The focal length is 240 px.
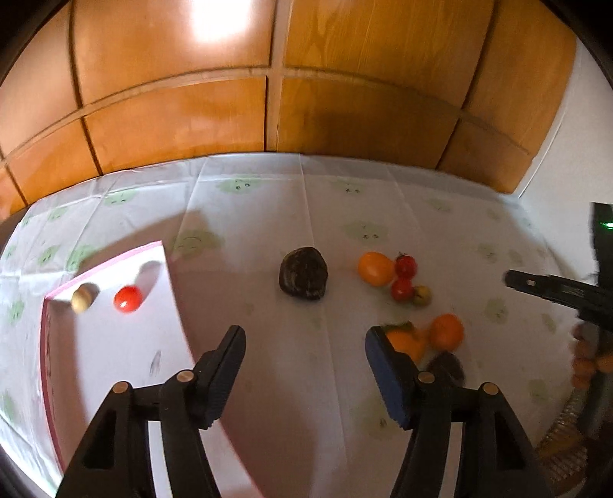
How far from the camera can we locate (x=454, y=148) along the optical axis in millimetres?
413

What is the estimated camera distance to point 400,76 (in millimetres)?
288

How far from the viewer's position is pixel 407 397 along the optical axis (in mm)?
65

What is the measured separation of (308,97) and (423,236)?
11.65 inches

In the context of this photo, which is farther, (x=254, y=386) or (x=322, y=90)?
(x=322, y=90)

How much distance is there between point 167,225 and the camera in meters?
0.26

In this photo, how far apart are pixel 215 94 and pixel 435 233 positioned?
0.42 m

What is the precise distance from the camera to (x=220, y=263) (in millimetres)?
241

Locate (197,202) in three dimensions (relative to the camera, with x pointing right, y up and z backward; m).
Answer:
(-0.148, 0.089, -0.293)

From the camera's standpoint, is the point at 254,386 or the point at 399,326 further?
the point at 399,326

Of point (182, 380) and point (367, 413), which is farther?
point (367, 413)

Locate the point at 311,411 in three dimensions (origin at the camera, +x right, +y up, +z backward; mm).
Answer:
(6, -120, -168)

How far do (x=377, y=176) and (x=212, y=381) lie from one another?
411mm

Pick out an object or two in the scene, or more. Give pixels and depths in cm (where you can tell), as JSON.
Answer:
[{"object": "pink-rimmed tray", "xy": [115, 364], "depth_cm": 15.5}, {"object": "wood-panelled wall", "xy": [268, 96], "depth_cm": 31.6}, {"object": "orange fruit", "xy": [375, 268], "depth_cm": 23.6}, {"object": "dark avocado", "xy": [303, 272], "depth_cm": 21.6}, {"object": "small pale fruit", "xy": [82, 300]}, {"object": "small yellowish fruit", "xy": [422, 295], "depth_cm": 23.3}]

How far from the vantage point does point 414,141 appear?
0.41 m

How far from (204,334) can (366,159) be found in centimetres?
43.2

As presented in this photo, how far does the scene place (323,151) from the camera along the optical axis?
1.371ft

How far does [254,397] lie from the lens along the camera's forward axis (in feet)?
0.56
